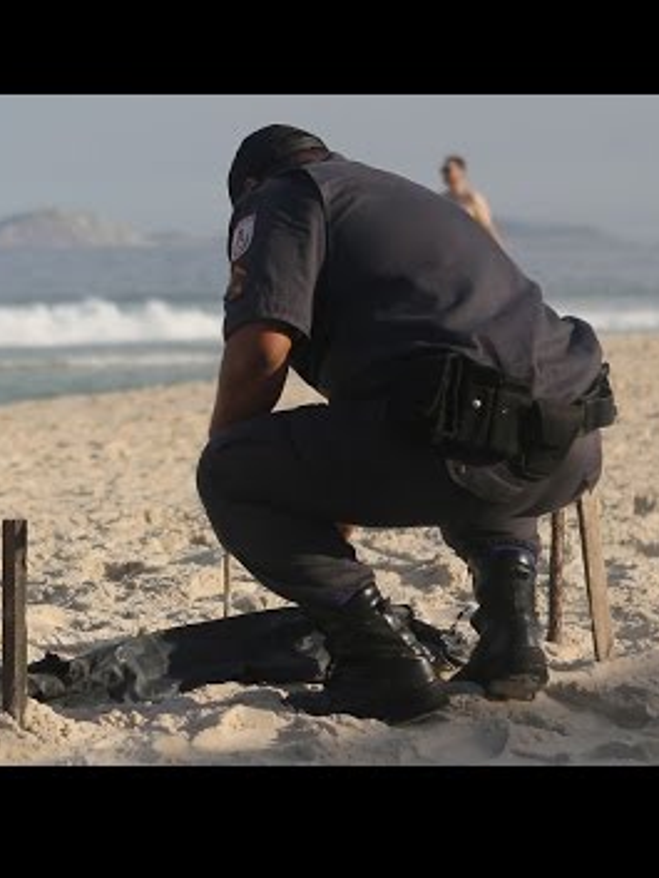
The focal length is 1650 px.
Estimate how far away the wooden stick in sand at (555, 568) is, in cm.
477.7
